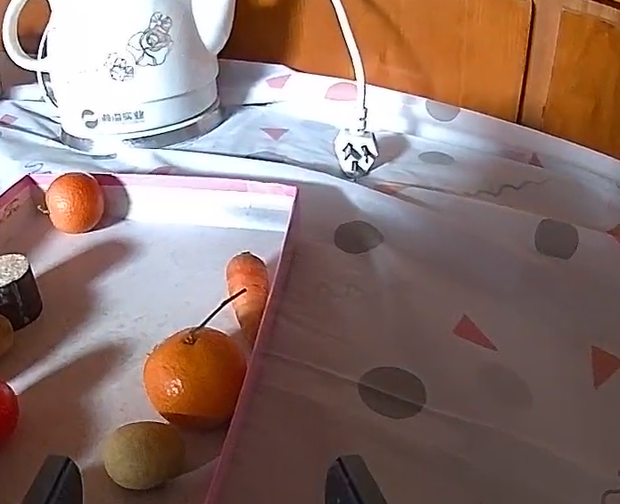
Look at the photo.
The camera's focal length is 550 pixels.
What distance is the carrot at pixel (247,284) from the camera at? Roughly is fine. Don't use digits.
Answer:
Twenty-six centimetres
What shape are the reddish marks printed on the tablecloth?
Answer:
The reddish marks are mostly triangles.
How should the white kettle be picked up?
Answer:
By its handle, keeping it upright.
Camera distance of the stemmed mandarin at pixel (194,375)? Roughly is fine. Don't use digits.
Answer:
Nineteen centimetres
Is the point at (511,438) set back farther from the camera than the patterned tablecloth at pixel (571,320)? Answer yes or no.
Answer:
No
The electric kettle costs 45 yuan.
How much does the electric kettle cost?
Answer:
45 yuan
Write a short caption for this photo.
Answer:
Oranges, a carrot and other food sit in a pink-rimmed tray near a white kettle.
